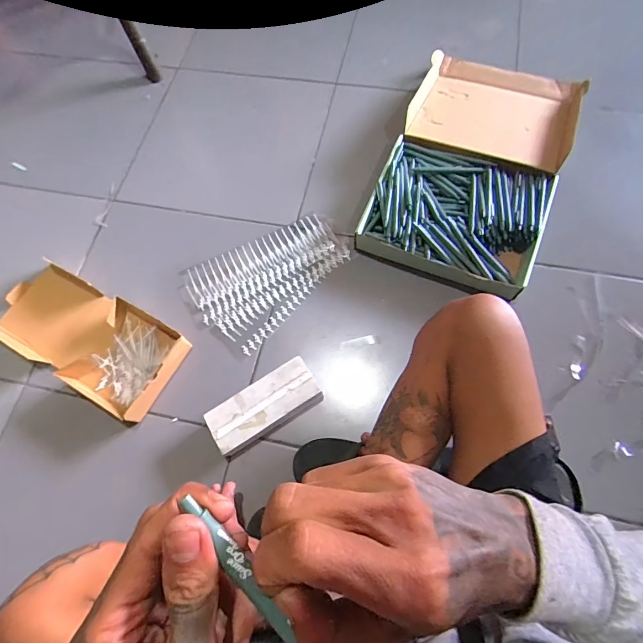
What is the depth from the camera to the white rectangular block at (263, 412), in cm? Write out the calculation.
Edges: (212, 437), (313, 375)
True size parallel to the image plane ≈ 19.6 cm
Size in pixels = sqrt((313 - 212)^2 + (437 - 375)^2) = 119 px
Focal length ≈ 380 px
Distance from the camera = focal length * true size / size in pixels = 380 * 19.6 / 119 = 62.6 cm
